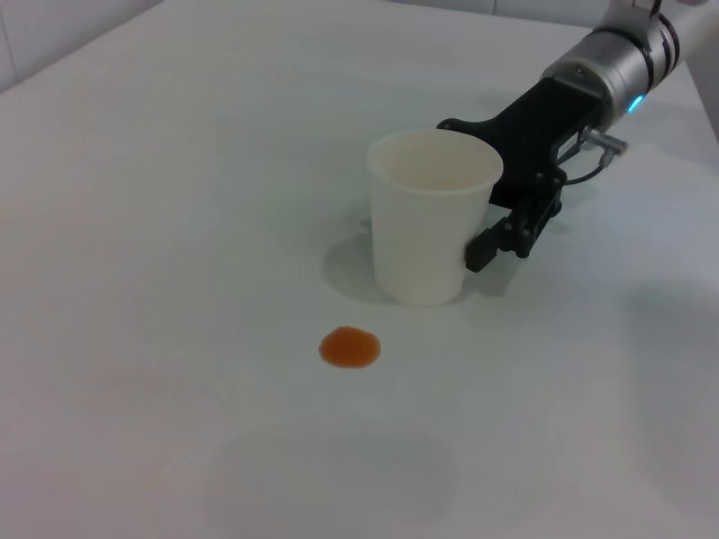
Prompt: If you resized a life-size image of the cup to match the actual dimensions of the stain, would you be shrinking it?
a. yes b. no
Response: a

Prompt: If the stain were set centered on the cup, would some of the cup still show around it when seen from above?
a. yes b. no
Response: a

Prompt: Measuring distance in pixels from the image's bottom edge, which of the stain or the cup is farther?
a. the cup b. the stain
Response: a

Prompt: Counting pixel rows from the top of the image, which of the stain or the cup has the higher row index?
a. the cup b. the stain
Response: b

